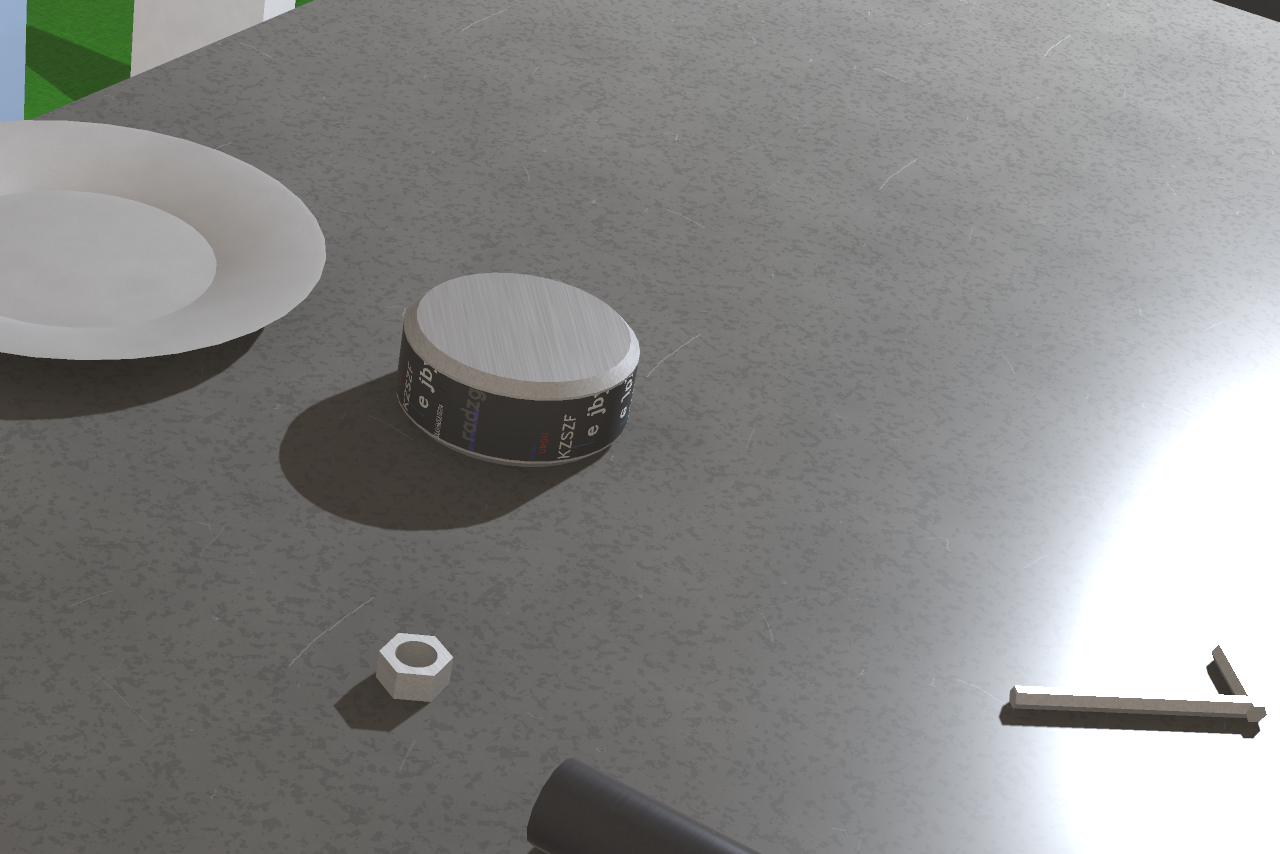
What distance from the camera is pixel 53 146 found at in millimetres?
914

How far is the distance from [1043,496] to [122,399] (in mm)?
334

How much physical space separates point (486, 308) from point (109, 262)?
15.4 cm

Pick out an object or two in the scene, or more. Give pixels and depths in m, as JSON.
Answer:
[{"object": "hex key", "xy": [1153, 701], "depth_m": 0.726}, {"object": "can", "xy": [516, 369], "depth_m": 0.779}]

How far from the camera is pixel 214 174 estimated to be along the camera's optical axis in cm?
91.4

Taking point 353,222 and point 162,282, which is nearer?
point 162,282

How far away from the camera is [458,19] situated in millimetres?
1129

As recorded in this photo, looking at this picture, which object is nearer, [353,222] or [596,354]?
[596,354]

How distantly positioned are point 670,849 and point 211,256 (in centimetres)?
37.0

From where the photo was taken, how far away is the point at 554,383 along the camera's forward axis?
2.545ft

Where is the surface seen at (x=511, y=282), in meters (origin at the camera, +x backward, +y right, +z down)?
(-0.831, -0.047, -0.053)

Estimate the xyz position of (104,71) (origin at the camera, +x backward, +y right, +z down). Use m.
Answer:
(-3.216, -0.762, -0.506)

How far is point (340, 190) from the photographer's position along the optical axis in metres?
0.95

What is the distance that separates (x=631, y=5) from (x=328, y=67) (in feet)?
0.66

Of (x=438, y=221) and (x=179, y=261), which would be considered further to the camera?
(x=438, y=221)

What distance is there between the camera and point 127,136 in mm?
927

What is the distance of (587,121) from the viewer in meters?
1.05

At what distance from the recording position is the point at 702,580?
29.59 inches
